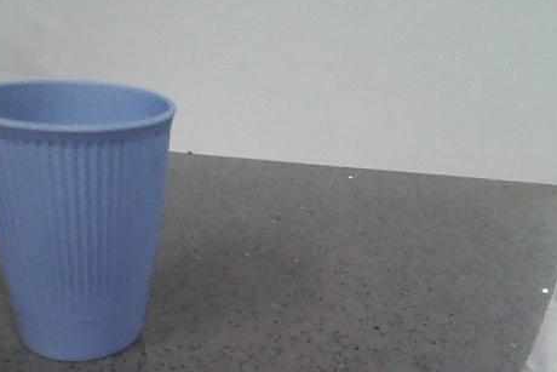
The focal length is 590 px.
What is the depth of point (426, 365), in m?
0.28
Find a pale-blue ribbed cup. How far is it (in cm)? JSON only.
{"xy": [70, 154], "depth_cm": 20.3}
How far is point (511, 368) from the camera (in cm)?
27.8
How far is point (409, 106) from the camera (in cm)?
51.2
